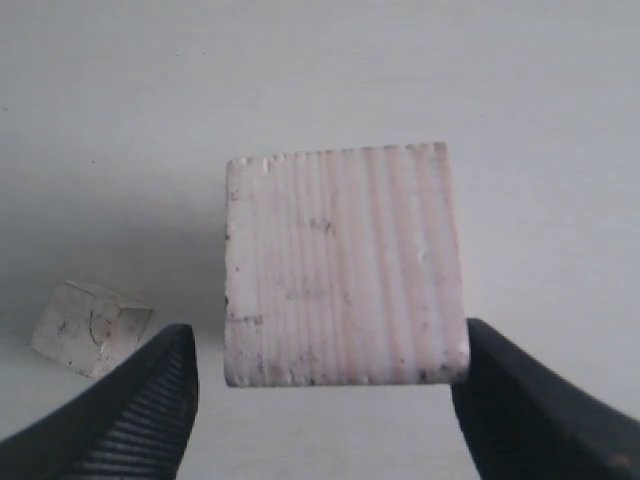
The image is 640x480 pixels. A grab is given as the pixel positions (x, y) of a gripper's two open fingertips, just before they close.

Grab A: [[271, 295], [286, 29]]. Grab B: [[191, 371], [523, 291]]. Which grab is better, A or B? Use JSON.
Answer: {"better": "B", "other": "finger_hits_object"}

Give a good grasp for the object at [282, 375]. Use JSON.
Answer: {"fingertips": [[213, 279], [486, 272]]}

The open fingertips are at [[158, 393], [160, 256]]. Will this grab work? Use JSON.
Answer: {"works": false, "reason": "slips"}

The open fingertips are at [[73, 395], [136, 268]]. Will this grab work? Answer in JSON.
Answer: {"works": true}

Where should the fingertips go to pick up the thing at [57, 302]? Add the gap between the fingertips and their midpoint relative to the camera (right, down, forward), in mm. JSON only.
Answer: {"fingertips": [[100, 398], [102, 262]], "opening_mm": 78, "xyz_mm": [-128, 63, 293]}

